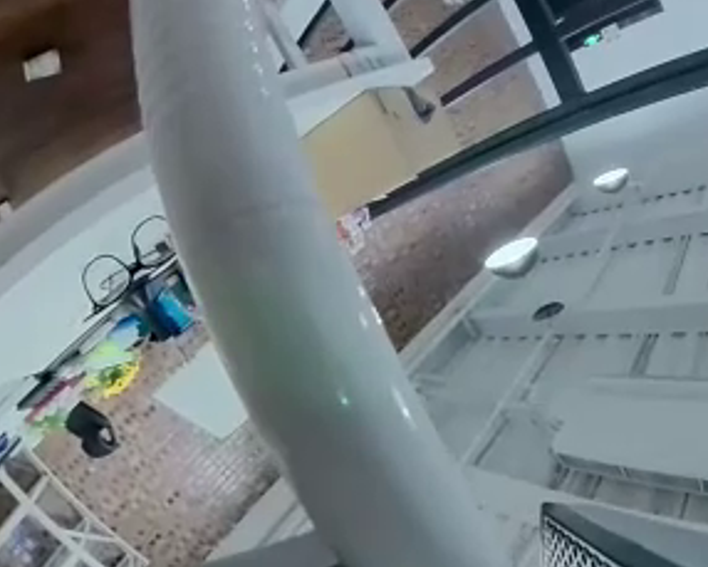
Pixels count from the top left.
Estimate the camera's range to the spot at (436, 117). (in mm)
653
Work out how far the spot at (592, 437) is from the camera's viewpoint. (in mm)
1927
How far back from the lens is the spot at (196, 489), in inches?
127.6
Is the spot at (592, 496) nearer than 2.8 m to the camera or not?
yes
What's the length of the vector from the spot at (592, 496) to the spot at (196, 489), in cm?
325.2
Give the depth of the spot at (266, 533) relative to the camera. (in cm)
336.9
